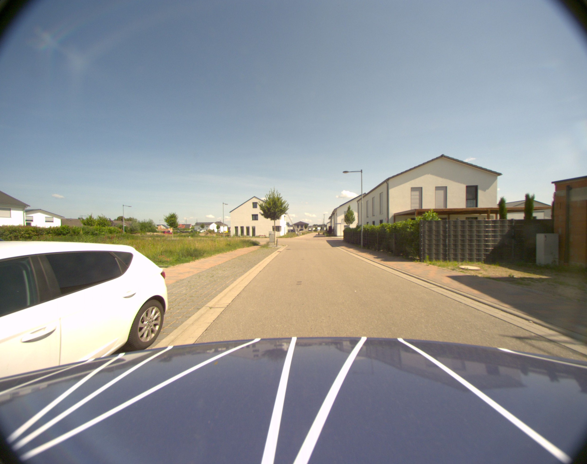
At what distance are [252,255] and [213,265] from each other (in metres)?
4.37

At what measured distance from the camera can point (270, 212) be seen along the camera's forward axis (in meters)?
22.4

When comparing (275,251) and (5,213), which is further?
(5,213)

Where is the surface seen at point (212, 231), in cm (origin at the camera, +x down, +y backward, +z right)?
(-59, -5217, -2087)

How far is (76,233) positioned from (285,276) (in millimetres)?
36602

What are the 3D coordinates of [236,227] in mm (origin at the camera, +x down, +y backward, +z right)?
(-1549, -49189, -13920)

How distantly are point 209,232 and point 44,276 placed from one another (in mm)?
53490

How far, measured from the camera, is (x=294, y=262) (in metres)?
11.3

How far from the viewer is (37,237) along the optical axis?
916 inches

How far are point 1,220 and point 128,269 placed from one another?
49.1m

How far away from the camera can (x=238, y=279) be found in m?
7.27

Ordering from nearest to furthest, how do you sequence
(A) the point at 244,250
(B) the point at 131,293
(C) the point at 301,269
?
(B) the point at 131,293 < (C) the point at 301,269 < (A) the point at 244,250

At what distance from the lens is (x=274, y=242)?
73.8ft

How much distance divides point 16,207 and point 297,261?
4767 cm

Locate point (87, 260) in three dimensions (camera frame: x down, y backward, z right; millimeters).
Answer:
(306, -2383, -2395)

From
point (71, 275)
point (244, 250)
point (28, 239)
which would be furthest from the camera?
point (28, 239)

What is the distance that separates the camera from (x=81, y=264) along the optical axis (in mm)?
2224

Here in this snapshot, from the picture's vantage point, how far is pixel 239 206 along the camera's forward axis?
48.8 metres

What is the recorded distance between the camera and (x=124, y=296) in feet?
8.15

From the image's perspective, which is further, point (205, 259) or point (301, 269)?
point (205, 259)

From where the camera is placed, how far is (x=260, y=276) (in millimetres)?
8030

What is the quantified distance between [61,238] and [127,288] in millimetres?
33722

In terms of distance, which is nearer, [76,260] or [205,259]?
[76,260]
